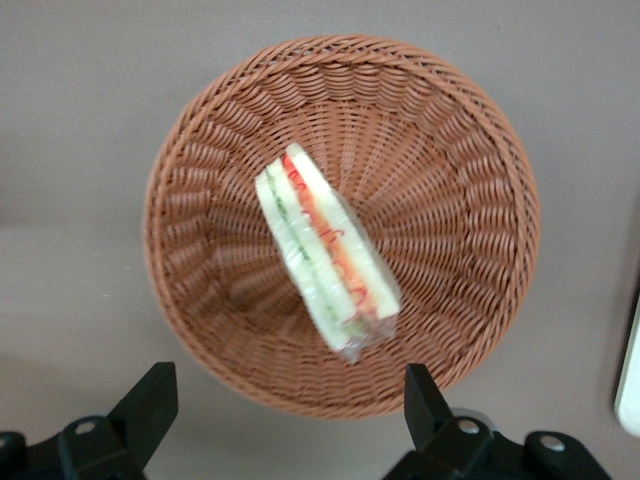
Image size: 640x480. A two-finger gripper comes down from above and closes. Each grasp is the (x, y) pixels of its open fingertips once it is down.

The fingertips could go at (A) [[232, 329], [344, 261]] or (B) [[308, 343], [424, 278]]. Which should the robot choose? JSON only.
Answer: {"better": "B", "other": "finger_hits_object"}

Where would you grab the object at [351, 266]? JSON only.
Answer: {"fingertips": [[276, 276], [367, 209]]}

